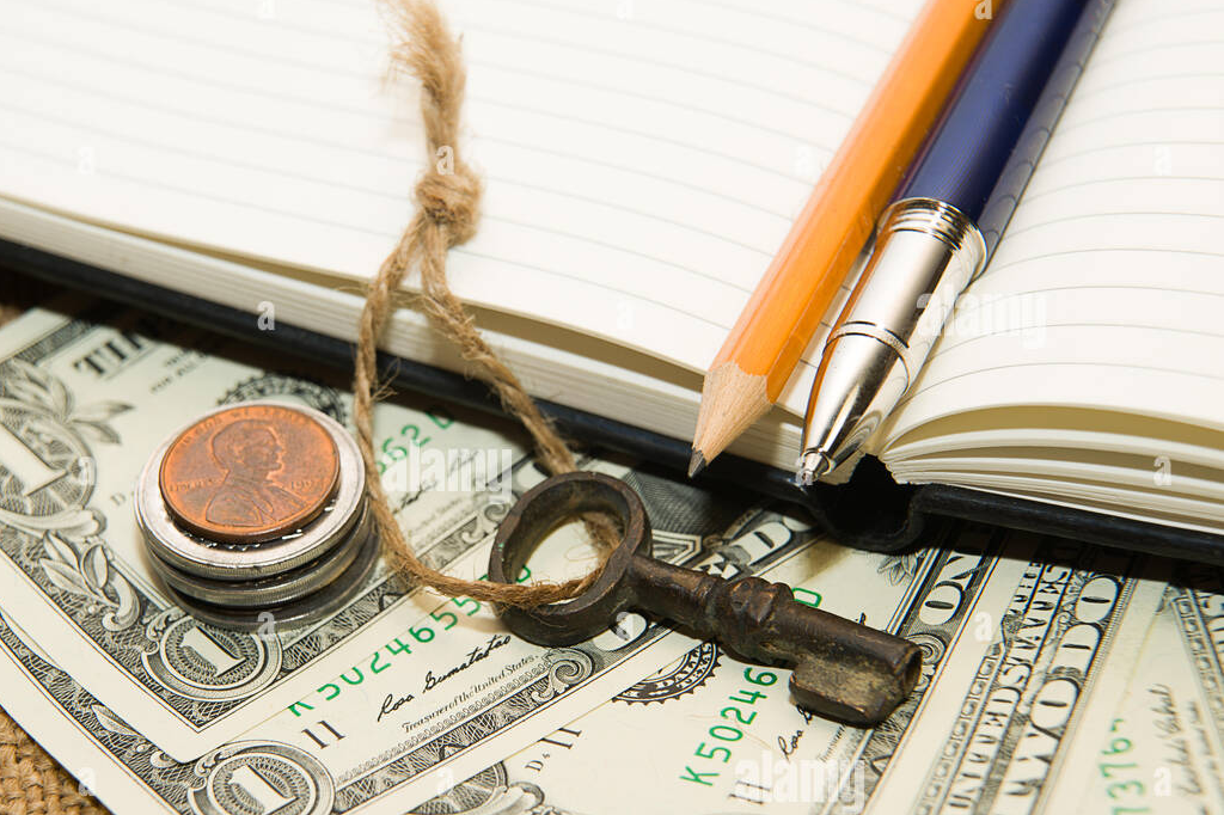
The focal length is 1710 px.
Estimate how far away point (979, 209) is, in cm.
18.0
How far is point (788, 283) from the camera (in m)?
0.175
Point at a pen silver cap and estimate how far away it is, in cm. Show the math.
Location: (888, 326)
Edge pixels: (808, 482), (950, 208)
Size in the image = sqrt((950 - 808)^2 + (482 - 208)^2) = 309 px
Actual size ≈ 3.1 cm
Distance = focal length * actual size / size in the image = 1710 * 3.1 / 309 = 17.2 cm
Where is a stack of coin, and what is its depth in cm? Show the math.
Location: (259, 515)
Edge pixels: (141, 478), (374, 550)
Size in the image = sqrt((374 - 141)^2 + (550 - 478)^2) = 244 px
Actual size ≈ 2.7 cm
Distance = focal length * actual size / size in the image = 1710 * 2.7 / 244 = 18.9 cm
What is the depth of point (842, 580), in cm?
18.9
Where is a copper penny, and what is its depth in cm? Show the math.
Location: (250, 473)
Edge pixels: (161, 492), (337, 455)
Size in the image = sqrt((337 - 161)^2 + (492 - 455)^2) = 180 px
Actual size ≈ 2.0 cm
Distance = focal length * actual size / size in the image = 1710 * 2.0 / 180 = 19.0 cm
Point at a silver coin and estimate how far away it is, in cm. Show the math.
Location: (251, 552)
Edge pixels: (146, 540), (363, 495)
Size in the image = sqrt((363 - 146)^2 + (540 - 495)^2) = 222 px
Actual size ≈ 2.4 cm
Distance = focal length * actual size / size in the image = 1710 * 2.4 / 222 = 18.5 cm
